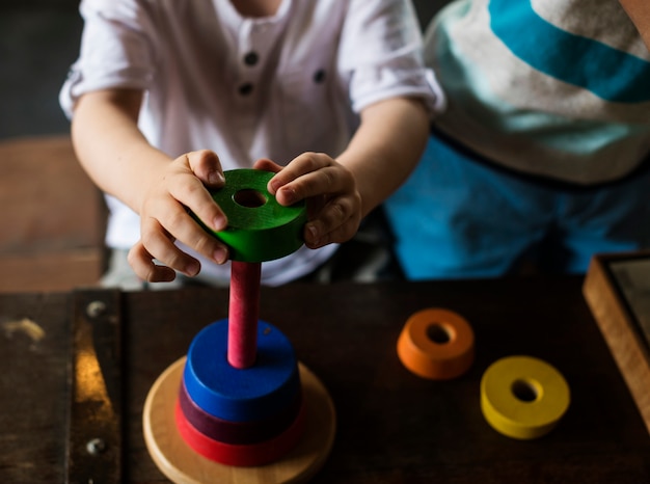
Query: Can you estimate how wide the yellow wooden ring seen at (523, 397) actually is?
Result: 5.7 centimetres
Query: How wide is the green wooden ring seen at (256, 218) where the fingers would close on it?
Result: 5.9 centimetres
Query: So how far away from us is the orange wooden ring seen at (436, 344) in this picture?
Result: 86.8 centimetres
Query: If I'm looking through this camera, how far away is the red wooden ring seen at (241, 450)?
Result: 79.0 centimetres
Query: Tell me the distance between the camera and the green wooden ring seen at (256, 218).
Result: 69.2 centimetres
